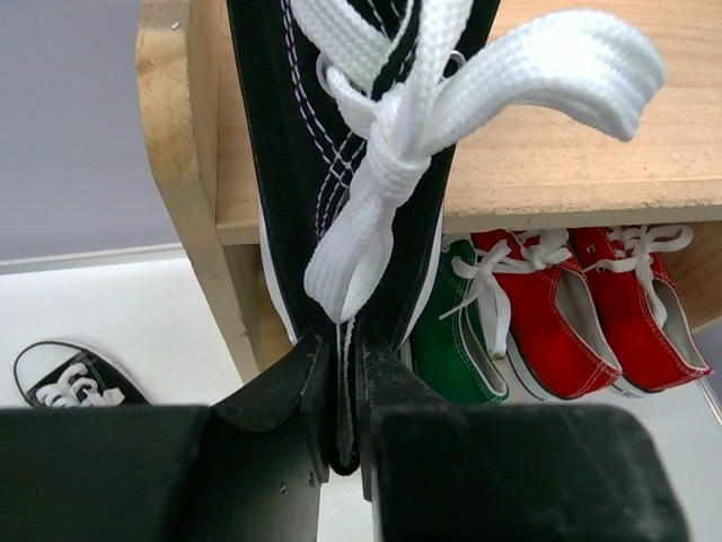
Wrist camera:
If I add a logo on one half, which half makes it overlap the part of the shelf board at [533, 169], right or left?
right
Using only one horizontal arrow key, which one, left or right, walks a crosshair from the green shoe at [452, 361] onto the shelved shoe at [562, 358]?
right
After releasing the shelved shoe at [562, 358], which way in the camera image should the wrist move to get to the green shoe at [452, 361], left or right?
left
